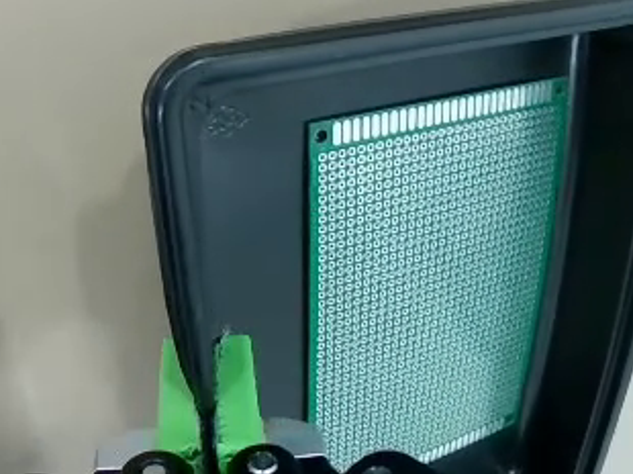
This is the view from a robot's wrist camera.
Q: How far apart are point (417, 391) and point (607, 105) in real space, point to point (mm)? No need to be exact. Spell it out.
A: eighty-seven millimetres
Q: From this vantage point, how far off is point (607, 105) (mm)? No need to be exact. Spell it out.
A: one hundred seventy millimetres
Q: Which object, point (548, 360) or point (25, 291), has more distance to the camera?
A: point (548, 360)
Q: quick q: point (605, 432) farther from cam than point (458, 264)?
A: yes
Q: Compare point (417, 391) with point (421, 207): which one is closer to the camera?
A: point (421, 207)
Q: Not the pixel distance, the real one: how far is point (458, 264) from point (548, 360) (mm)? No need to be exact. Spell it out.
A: fifty-five millimetres
